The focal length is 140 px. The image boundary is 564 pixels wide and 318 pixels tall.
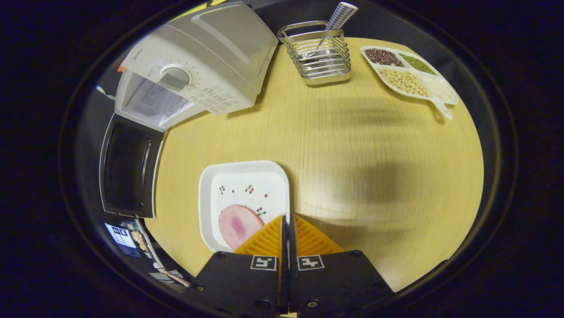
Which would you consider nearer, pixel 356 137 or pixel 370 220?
pixel 370 220

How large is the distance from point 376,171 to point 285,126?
122 mm

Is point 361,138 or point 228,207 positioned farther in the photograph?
point 228,207

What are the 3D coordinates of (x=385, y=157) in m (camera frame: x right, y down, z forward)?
(0.107, -0.006, 0.119)

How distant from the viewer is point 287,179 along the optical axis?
0.142 meters

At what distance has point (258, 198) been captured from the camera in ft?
0.534

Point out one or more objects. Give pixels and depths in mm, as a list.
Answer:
- pink ham slice (238, 225): 157 mm
- pale wooden desk (352, 145): 136 mm
- square white plate (244, 201): 169 mm

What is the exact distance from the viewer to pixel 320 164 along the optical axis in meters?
0.146

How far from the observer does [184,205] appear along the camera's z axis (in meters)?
0.230

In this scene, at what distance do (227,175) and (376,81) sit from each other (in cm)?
26.3

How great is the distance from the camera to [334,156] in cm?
14.2

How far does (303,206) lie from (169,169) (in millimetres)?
359

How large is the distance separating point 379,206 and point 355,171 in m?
0.050

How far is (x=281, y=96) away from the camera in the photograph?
18.9cm

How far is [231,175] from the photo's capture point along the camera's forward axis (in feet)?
0.610

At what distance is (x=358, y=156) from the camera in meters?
0.131

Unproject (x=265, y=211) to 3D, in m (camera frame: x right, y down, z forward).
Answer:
(-0.019, 0.066, 0.155)

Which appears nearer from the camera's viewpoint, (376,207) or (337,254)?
(337,254)
